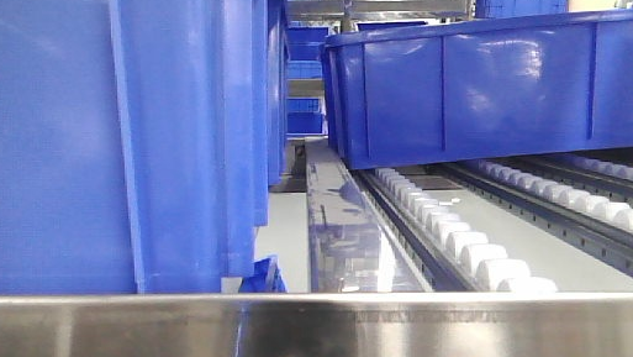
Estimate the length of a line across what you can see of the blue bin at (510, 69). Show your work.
Physical size ≈ 16.3 cm
Opposite edges: (506, 20), (517, 154)
Size in pixels = √((517 − 506)² + (154 − 20)²) = 134 px
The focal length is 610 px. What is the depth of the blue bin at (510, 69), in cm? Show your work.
Depth = focal length × physical size ÷ size in pixels = 610 × 16.3 ÷ 134 = 74.2 cm
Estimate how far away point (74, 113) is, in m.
0.204
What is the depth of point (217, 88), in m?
0.219
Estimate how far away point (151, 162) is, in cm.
21.1
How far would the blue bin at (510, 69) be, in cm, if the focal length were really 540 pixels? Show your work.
Depth = focal length × physical size ÷ size in pixels = 540 × 16.3 ÷ 134 = 65.7 cm
